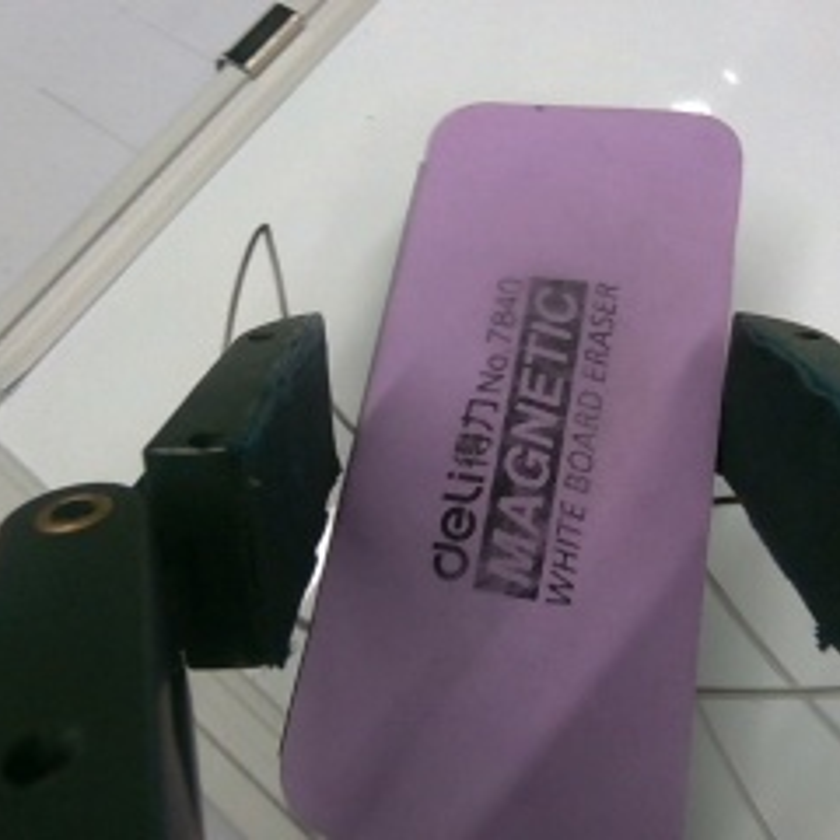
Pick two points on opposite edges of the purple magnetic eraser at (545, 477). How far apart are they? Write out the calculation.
Actual span ≈ 4.5 cm
Opposite edges: (352, 460), (708, 492)
Apparent span = √((708 − 352)² + (492 − 460)²) = 357 px
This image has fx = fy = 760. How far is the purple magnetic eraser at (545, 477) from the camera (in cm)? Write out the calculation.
Distance = focal length × actual span / apparent span = 760 × 4.5 / 357 = 9.6 cm
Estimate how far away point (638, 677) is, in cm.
8.7
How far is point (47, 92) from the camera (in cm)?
19.1
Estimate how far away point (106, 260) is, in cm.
15.9
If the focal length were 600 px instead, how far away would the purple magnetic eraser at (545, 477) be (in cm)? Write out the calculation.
Distance = focal length × actual span / apparent span = 600 × 4.5 / 357 = 7.6 cm
